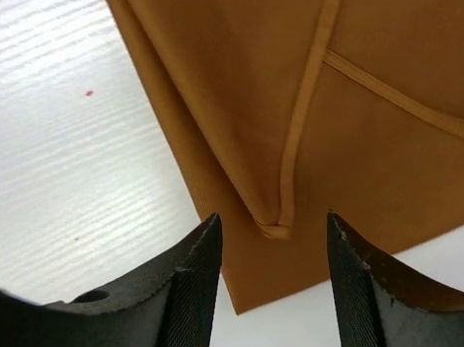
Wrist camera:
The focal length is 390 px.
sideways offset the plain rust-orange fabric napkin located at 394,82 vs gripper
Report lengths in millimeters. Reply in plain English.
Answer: The horizontal offset in the image from the tool tip to the plain rust-orange fabric napkin located at 394,82 is 71 millimeters to the right.
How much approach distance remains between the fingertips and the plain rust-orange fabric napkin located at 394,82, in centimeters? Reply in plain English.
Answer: Measured along the approach axis, the fingertips are short of the plain rust-orange fabric napkin located at 394,82 by 10.5 centimeters.
